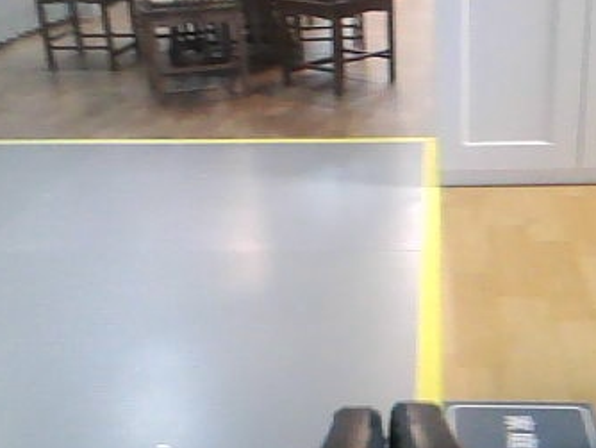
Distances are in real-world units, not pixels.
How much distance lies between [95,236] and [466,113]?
4.094ft

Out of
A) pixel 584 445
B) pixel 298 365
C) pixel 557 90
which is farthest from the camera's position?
pixel 557 90

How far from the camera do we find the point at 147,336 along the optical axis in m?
2.152

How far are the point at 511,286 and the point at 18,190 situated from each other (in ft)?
6.051

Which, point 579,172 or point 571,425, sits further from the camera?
point 579,172

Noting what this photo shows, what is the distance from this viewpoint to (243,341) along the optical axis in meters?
2.079

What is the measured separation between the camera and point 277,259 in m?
2.503

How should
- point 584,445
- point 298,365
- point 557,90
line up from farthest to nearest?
1. point 557,90
2. point 298,365
3. point 584,445

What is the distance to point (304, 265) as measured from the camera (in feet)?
8.033

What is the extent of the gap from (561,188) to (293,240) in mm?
925

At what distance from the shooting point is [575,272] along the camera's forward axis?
2.273 meters

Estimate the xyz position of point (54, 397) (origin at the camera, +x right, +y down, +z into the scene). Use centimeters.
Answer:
(-51.6, 37.2, 194.9)

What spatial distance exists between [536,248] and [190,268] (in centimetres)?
96.6

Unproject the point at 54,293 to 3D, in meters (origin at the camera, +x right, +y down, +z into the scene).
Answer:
(-0.641, 0.188, 2.428)

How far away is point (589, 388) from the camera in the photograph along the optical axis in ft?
5.825

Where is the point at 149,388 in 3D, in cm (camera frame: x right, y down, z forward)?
(-31.9, 35.6, 194.1)

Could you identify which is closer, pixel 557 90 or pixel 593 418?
pixel 593 418

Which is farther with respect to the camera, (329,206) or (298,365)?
(329,206)

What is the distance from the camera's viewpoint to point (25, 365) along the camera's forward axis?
6.849 ft

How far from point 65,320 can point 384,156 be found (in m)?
1.432

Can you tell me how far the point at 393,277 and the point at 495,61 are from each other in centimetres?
93.4

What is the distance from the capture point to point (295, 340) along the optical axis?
2.063 metres

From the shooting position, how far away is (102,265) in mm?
2567
